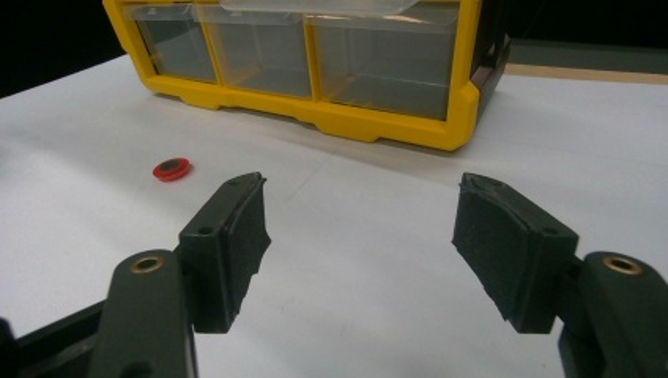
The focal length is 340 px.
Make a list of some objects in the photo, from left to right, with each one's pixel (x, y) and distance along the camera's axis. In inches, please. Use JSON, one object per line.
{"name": "red round magnet", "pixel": [172, 169], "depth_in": 10.9}
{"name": "yellow storage drawer box", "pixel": [423, 73], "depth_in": 9.5}

